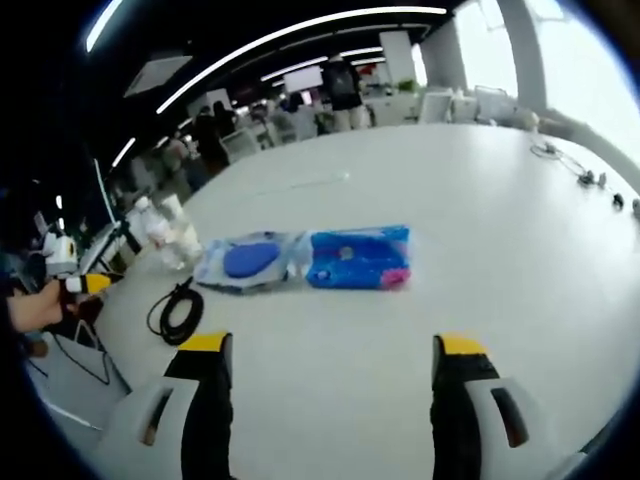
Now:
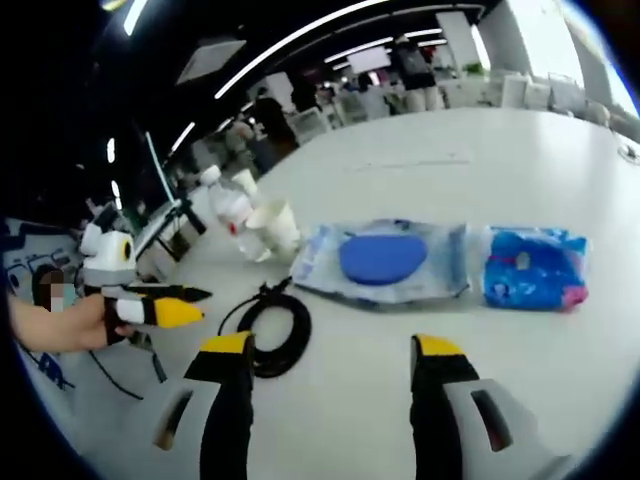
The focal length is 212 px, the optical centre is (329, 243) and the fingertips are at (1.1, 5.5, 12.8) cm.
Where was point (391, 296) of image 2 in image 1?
[247, 283]
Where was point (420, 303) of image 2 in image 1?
[268, 287]
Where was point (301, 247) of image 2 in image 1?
[201, 255]
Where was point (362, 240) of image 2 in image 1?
[240, 248]
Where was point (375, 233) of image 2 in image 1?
[250, 243]
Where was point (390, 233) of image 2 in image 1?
[259, 242]
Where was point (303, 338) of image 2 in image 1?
[197, 316]
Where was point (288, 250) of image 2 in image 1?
[192, 258]
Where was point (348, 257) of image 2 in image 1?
[228, 260]
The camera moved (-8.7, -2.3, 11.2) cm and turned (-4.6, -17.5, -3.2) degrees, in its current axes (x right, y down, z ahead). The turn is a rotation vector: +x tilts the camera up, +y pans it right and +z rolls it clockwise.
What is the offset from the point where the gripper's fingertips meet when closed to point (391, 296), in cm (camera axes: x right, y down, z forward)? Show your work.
Match in image 1: (247, 283)
Lens distortion: too large to triangulate
Depth ≈ 19.3 cm
Right of the camera ≈ 5.9 cm
Down from the camera ≈ 5.0 cm
Offset = (right, down, depth) − fingertips = (5.9, 5.0, 19.3) − (1.1, 5.5, 12.8) = (4.8, -0.5, 6.5) cm
Between the fingers? no
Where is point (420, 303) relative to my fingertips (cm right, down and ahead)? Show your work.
Match in image 1: (268, 287)
Lens distortion: too large to triangulate
Depth ≈ 18.6 cm
Right of the camera ≈ 8.7 cm
Down from the camera ≈ 5.8 cm
Offset = (right, down, depth) − fingertips = (8.7, 5.8, 18.6) − (1.1, 5.5, 12.8) = (7.6, 0.3, 5.8) cm
Between the fingers? no
